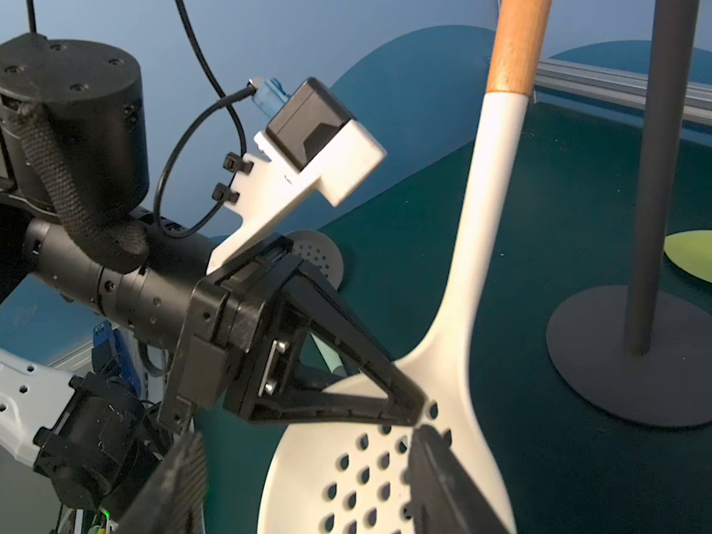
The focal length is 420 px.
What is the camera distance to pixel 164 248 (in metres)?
0.19

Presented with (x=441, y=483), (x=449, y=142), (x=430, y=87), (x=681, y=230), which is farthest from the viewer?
(x=449, y=142)

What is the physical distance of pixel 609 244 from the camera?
1.767 ft

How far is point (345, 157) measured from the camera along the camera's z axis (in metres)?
0.18

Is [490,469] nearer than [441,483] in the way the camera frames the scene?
No

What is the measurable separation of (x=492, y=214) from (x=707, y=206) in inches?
19.39

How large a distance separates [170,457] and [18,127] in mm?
143

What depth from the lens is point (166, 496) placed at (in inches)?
2.87

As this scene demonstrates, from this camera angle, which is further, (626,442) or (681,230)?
(681,230)

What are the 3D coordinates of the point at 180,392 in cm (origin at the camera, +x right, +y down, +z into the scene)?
(-7.6, 5.0, 17.7)

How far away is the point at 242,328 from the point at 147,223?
7.8 centimetres

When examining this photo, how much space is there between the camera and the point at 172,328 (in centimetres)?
19.3

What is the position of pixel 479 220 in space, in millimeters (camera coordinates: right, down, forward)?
(50, -20, 185)

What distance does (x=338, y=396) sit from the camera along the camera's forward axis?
209mm

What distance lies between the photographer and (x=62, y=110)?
143mm

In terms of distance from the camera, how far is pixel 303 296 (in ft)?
0.63

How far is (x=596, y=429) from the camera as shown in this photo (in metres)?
0.40

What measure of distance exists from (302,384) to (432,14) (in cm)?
63.1

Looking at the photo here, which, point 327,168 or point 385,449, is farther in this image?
point 385,449

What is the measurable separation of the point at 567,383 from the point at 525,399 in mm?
40

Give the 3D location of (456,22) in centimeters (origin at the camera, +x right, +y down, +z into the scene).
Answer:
(16.0, -37.3, 67.9)

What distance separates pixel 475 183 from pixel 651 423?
316 mm

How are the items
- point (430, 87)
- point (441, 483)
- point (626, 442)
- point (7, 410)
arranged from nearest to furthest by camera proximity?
point (441, 483) < point (7, 410) < point (626, 442) < point (430, 87)
